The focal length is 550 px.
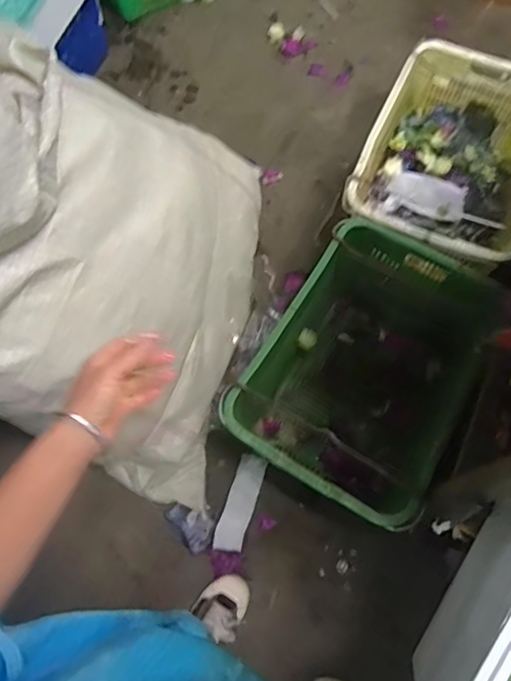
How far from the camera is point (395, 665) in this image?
3.972ft

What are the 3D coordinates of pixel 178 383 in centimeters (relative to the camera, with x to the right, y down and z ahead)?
(-17.1, 9.5, 122.4)

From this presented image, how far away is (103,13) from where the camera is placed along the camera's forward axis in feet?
5.664

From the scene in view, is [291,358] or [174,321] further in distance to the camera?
[291,358]

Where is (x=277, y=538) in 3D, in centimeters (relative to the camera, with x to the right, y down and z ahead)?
(5.3, 46.2, 130.0)

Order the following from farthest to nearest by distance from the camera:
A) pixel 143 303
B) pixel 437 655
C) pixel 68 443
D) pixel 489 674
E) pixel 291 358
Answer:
pixel 291 358
pixel 143 303
pixel 437 655
pixel 489 674
pixel 68 443

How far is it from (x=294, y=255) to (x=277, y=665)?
3.324ft

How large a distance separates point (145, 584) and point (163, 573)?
4.4 cm

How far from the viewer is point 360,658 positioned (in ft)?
4.057

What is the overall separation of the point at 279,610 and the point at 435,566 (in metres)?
0.358

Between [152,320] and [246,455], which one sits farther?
[246,455]

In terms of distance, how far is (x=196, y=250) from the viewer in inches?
44.66

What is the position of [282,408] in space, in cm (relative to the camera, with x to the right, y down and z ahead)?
(6.9, 17.1, 140.0)

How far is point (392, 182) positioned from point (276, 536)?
3.163 feet

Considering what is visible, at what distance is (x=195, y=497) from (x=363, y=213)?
30.66 inches

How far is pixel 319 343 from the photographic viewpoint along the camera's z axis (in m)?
1.447

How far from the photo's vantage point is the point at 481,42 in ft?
6.106

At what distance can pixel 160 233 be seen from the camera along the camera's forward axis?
3.410 ft

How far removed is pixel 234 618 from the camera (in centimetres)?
119.9

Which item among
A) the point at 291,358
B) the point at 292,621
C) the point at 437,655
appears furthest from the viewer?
the point at 291,358

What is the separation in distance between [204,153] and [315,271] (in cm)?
37.1

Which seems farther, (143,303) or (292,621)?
(292,621)

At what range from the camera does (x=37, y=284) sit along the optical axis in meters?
0.861
